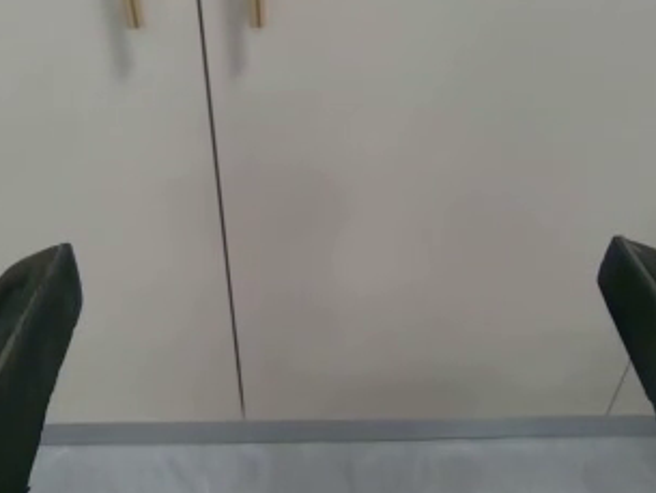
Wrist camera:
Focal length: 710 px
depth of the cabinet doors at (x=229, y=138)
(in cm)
Close to 55.2 cm.
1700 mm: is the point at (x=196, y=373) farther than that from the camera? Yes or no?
No.
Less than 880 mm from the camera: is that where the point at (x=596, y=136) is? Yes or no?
Yes.
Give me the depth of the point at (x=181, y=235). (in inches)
23.7 in, roughly.
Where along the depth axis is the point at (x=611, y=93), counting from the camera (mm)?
547 mm or so.
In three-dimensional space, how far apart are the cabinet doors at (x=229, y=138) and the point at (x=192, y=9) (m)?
About 0.101 m.
